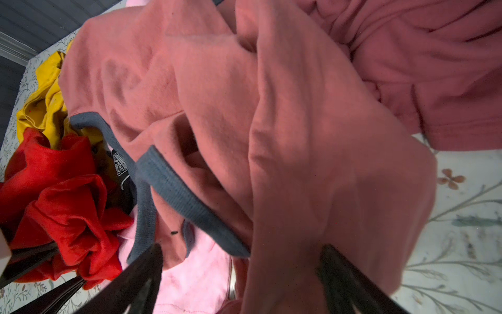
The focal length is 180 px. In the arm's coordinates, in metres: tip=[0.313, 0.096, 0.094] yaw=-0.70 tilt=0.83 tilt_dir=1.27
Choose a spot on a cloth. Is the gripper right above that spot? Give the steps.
Cloth: at (68, 207)
Where the gripper would land: (240, 253)
Error right in the picture ≈ -0.171 m
Error up in the picture ≈ 0.023 m
Picture right, in the arm's axes = (cos(yaw), sin(yaw)) = (cos(-0.70), sin(-0.70)) = (0.765, -0.644)
Picture up, in the arm's axes = (-sin(yaw), cos(yaw)) = (0.644, 0.765)
Move = error right × picture right + error up × picture up = -0.171 × (0.765, -0.644) + 0.023 × (0.644, 0.765) = (-0.116, 0.128) m
Goal = tip + move = (0.313, 0.096) + (-0.116, 0.128) = (0.197, 0.224) m
Length of the move = √((-0.116)² + 0.128²) = 0.173 m
Lined up (within 0.02 m)? 0.173 ≥ 0.02, so no
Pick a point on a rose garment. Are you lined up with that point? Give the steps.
Rose garment: at (271, 108)
Where the gripper would land: (240, 253)
Error right in the picture ≈ 0.024 m
Error up in the picture ≈ 0.068 m
Picture right, in the arm's axes = (cos(yaw), sin(yaw)) = (cos(-0.70), sin(-0.70)) = (0.765, -0.644)
Picture up, in the arm's axes = (-sin(yaw), cos(yaw)) = (0.644, 0.765)
Move = error right × picture right + error up × picture up = 0.024 × (0.765, -0.644) + 0.068 × (0.644, 0.765) = (0.062, 0.037) m
Goal = tip + move = (0.313, 0.096) + (0.062, 0.037) = (0.375, 0.133) m
Length of the move = √(0.062² + 0.037²) = 0.072 m
Lined up (within 0.02 m)? 0.072 ≥ 0.02, so no
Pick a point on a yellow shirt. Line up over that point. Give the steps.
Yellow shirt: at (46, 103)
Where the gripper would land: (240, 253)
Error right in the picture ≈ -0.331 m
Error up in the picture ≈ 0.167 m
Picture right, in the arm's axes = (cos(yaw), sin(yaw)) = (cos(-0.70), sin(-0.70)) = (0.765, -0.644)
Picture up, in the arm's axes = (-sin(yaw), cos(yaw)) = (0.644, 0.765)
Move = error right × picture right + error up × picture up = -0.331 × (0.765, -0.644) + 0.167 × (0.644, 0.765) = (-0.146, 0.341) m
Goal = tip + move = (0.313, 0.096) + (-0.146, 0.341) = (0.167, 0.437) m
Length of the move = √((-0.146)² + 0.341²) = 0.371 m
Lined up to begin with (within 0.02 m)? 0.371 ≥ 0.02, so no
